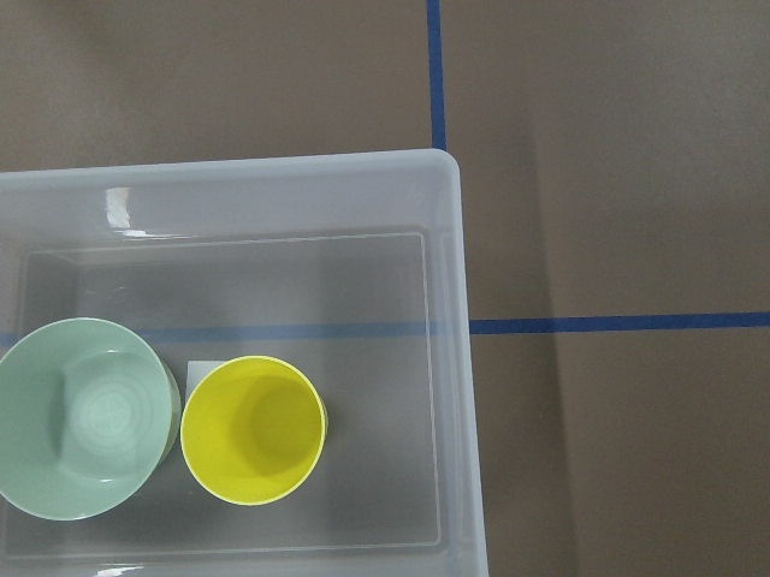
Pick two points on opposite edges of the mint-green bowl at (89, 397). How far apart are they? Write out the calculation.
Physical span: about 11.9 cm
Edge pixels: (90, 319), (90, 516)
Span in the image = 516 - 319 = 197 px
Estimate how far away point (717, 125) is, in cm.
40.8
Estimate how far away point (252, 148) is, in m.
0.417
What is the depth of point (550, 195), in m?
0.402
